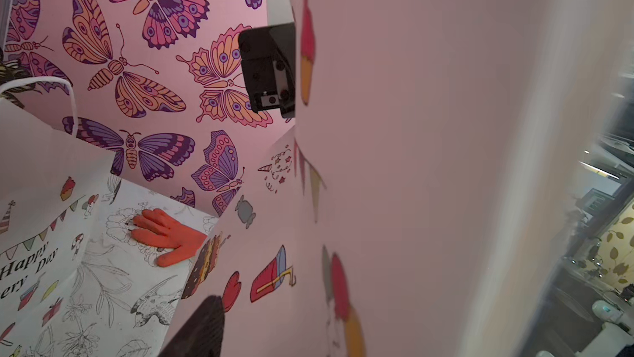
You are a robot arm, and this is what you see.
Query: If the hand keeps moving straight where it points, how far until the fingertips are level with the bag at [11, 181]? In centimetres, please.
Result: about 22.5 centimetres
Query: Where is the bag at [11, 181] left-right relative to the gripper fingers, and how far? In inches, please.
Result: left 13.8 inches
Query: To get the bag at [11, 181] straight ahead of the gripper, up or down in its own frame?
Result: down
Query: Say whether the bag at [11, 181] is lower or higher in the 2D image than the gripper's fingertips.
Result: higher
